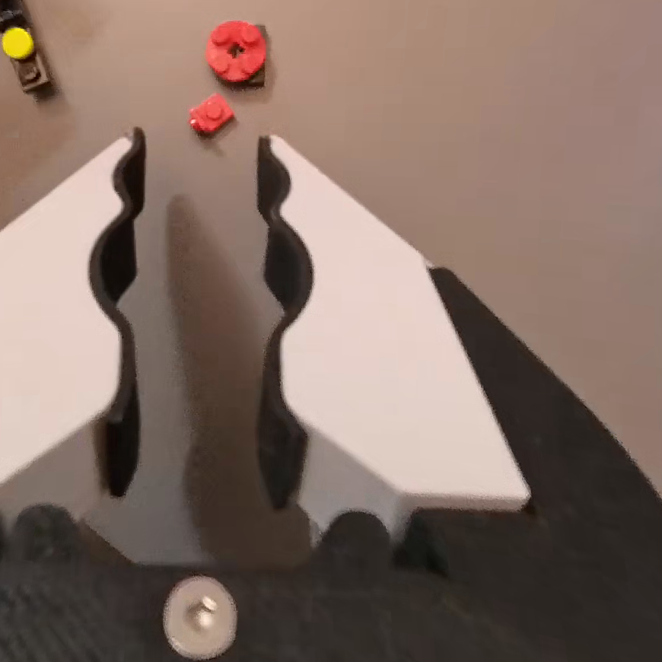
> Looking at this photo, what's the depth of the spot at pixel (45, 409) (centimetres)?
about 7.0 cm
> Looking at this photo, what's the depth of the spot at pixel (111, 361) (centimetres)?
about 7.6 cm
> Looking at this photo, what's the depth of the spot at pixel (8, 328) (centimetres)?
about 7.7 cm
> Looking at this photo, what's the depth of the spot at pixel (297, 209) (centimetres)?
about 10.5 cm
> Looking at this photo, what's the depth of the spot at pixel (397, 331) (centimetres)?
about 8.7 cm
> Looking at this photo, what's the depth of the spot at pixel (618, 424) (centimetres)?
about 18.9 cm
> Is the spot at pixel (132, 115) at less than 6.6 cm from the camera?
no
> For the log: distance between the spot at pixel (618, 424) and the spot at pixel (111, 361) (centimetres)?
about 15.2 cm
